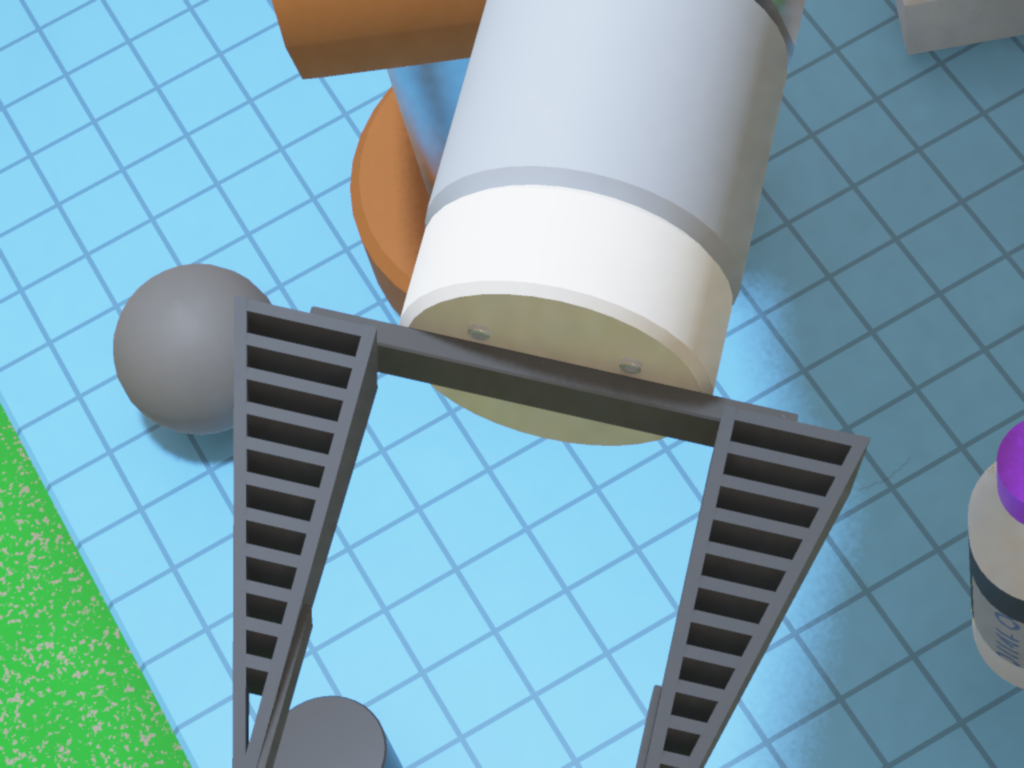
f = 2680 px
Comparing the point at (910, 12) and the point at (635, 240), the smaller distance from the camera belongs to the point at (635, 240).
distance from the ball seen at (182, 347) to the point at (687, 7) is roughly 30.6 centimeters
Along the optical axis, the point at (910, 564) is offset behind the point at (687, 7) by 23.7 centimeters.
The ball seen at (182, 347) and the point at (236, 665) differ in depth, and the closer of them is the point at (236, 665).
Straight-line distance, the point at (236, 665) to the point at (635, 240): 12.4 centimeters.
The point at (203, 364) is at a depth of 86.2 centimeters.
